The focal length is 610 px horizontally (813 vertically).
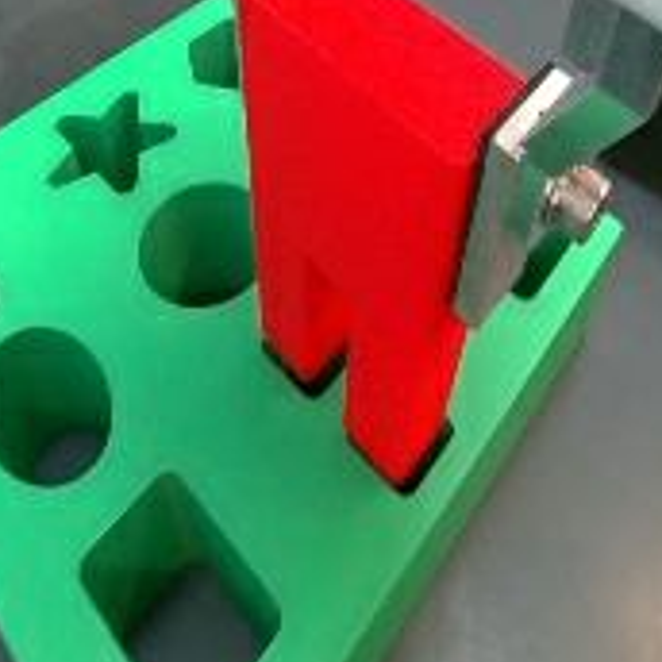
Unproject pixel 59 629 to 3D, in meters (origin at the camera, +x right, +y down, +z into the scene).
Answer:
(-0.072, 0.059, 0.161)

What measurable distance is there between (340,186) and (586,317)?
0.521 feet

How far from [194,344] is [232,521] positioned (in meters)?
0.053

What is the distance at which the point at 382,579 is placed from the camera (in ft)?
0.556

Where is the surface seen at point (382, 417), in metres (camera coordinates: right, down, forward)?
(0.014, 0.018, 0.170)

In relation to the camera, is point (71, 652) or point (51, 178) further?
point (51, 178)

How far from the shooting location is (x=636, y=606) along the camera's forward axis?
215 mm

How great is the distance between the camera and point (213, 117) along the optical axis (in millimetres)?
271

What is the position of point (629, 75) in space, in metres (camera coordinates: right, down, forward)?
(0.043, -0.028, 0.085)

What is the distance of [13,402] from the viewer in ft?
0.722

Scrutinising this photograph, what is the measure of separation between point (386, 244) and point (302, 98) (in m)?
0.030

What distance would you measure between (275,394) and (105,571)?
6.5 centimetres

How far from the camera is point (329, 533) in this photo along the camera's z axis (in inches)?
6.93

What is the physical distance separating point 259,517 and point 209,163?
0.126 metres

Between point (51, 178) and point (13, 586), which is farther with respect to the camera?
point (51, 178)

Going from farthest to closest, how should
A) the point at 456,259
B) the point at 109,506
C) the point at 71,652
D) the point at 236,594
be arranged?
the point at 236,594
the point at 109,506
the point at 71,652
the point at 456,259

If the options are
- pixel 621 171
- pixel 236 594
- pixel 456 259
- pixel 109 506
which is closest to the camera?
pixel 456 259

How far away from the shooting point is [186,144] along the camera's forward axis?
26.1cm

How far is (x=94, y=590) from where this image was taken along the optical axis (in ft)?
0.594

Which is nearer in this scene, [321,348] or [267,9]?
[267,9]

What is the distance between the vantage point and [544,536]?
22.7cm

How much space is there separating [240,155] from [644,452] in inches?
7.51

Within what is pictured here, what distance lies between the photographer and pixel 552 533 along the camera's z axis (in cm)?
22.7
